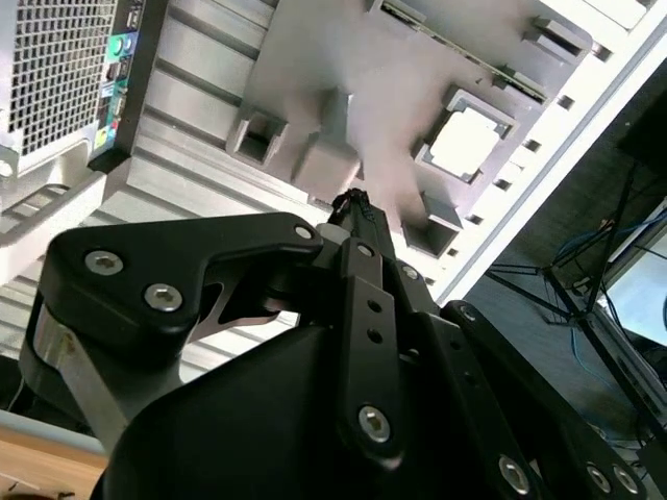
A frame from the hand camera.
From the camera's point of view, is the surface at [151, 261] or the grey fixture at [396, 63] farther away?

the grey fixture at [396, 63]

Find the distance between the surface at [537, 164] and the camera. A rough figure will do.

35 centimeters

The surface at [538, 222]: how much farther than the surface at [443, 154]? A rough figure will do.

98 centimeters

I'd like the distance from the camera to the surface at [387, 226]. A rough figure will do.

16 centimeters

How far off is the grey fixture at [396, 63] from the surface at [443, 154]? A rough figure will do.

8 centimeters

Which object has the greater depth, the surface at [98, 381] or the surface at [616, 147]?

the surface at [616, 147]

